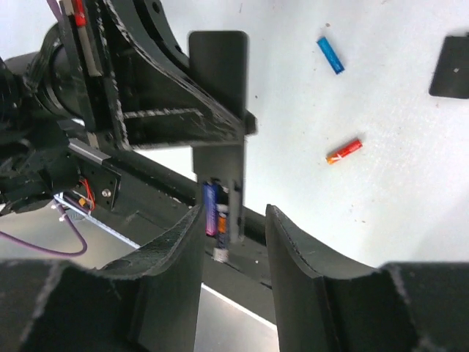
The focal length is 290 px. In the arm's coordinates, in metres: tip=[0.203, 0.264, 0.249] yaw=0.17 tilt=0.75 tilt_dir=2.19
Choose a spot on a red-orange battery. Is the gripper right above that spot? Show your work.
Red-orange battery: pixel (355, 144)
Where the gripper would land: (307, 152)
Error right in the image ≈ 0.056 m
Error up in the image ≈ 0.013 m
Image right, in the arm's axes = (cos(yaw), sin(yaw)) = (cos(0.17), sin(0.17)) = (0.986, 0.169)
Image up, in the arm's axes = (-sin(yaw), cos(yaw)) = (-0.169, 0.986)
Move = error right × image right + error up × image up = 0.056 × (0.986, 0.169) + 0.013 × (-0.169, 0.986) = (0.053, 0.022) m
New position = tip + move = (0.203, 0.264) + (0.053, 0.022) = (0.256, 0.286) m
Length of the move = √(0.053² + 0.022²) = 0.057 m
Lined up (within 0.02 m)? 0.057 ≥ 0.02, so no
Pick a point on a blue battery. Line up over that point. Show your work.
Blue battery: pixel (326, 49)
Where the gripper would land: (307, 152)
Error right in the image ≈ 0.018 m
Error up in the image ≈ 0.117 m
Image right, in the arm's axes = (cos(yaw), sin(yaw)) = (cos(0.17), sin(0.17)) = (0.986, 0.169)
Image up, in the arm's axes = (-sin(yaw), cos(yaw)) = (-0.169, 0.986)
Move = error right × image right + error up × image up = 0.018 × (0.986, 0.169) + 0.117 × (-0.169, 0.986) = (-0.002, 0.118) m
New position = tip + move = (0.203, 0.264) + (-0.002, 0.118) = (0.201, 0.382) m
Length of the move = √((-0.002)² + 0.118²) = 0.118 m
Lined up to begin with (within 0.02 m)? 0.118 ≥ 0.02, so no
